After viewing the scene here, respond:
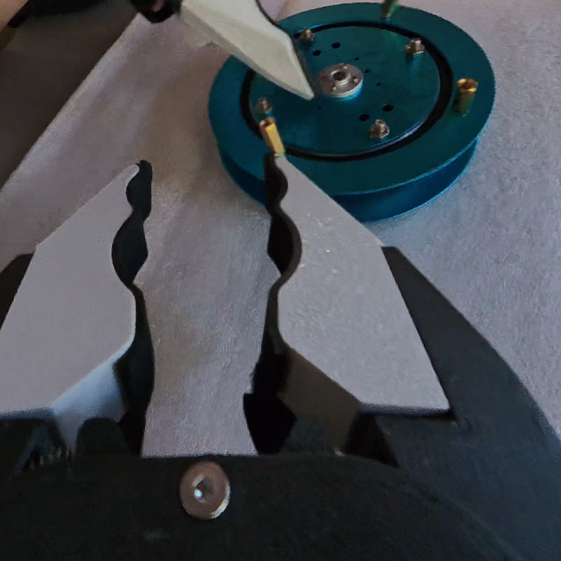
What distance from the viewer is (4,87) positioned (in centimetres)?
25.1

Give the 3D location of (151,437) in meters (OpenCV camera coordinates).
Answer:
(-0.047, 0.053, 0.156)

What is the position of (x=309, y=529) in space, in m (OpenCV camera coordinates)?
(0.002, 0.026, 0.054)

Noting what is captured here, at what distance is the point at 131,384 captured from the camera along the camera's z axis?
2.94 inches

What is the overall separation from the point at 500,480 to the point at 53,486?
57 mm

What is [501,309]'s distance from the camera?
0.536 ft

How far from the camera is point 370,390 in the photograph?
0.073 m

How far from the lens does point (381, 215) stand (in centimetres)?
17.4

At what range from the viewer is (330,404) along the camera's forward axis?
0.073m

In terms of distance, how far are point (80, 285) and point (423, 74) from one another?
16.6 cm

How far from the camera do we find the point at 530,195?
0.587ft

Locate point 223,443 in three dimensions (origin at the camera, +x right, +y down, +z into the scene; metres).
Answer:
(-0.021, 0.052, 0.154)

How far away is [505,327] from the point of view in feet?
0.529

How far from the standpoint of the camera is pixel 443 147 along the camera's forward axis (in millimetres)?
161
